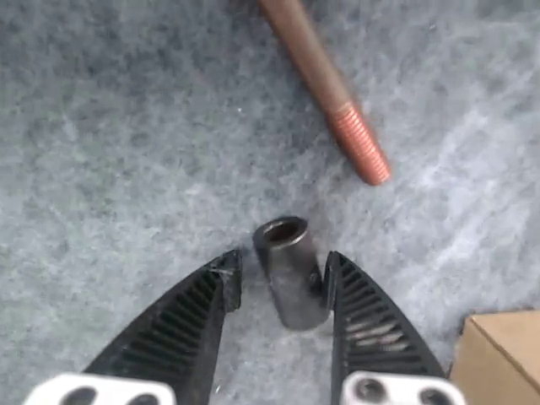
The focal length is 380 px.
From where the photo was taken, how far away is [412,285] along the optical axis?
14.3 cm

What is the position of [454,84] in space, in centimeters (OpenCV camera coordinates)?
(5.7, -3.8, 12.3)

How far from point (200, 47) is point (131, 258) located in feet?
0.232

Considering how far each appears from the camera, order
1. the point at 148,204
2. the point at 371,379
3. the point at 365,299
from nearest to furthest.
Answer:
the point at 371,379 → the point at 365,299 → the point at 148,204

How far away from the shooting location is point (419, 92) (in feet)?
0.399

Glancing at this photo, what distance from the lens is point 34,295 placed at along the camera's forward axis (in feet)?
0.415

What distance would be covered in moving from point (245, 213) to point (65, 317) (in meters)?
0.071

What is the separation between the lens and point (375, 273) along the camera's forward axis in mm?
140

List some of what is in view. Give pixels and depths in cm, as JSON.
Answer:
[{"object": "coppery bolt", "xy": [326, 88], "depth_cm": 11.2}, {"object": "short dark metal sleeve", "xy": [290, 274], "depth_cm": 12.0}]

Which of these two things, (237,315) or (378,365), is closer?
(378,365)

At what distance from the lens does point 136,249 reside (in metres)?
0.126

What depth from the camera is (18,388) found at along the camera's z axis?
0.137 metres

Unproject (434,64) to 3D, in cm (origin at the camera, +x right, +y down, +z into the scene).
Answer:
(4.9, -4.4, 12.0)

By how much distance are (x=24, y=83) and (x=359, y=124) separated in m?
0.097

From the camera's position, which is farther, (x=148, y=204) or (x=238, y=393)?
(x=238, y=393)

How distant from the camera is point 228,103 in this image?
0.117m

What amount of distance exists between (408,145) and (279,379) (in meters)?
0.100

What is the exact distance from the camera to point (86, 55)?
0.108 m
